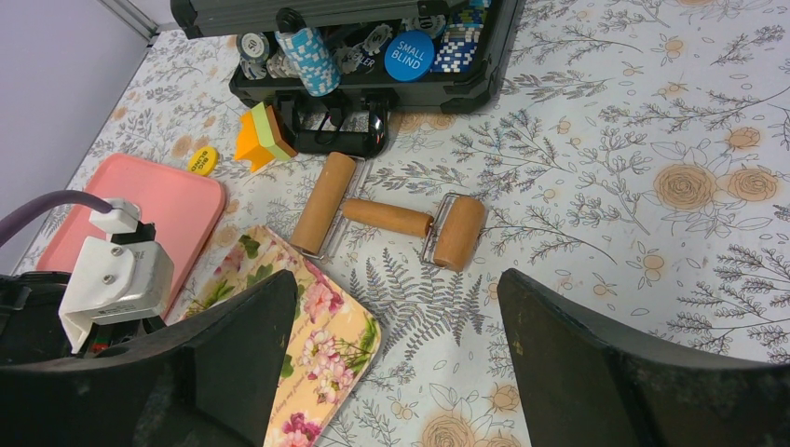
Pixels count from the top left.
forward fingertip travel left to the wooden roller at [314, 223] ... 0.177 m
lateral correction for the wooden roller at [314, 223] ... Left
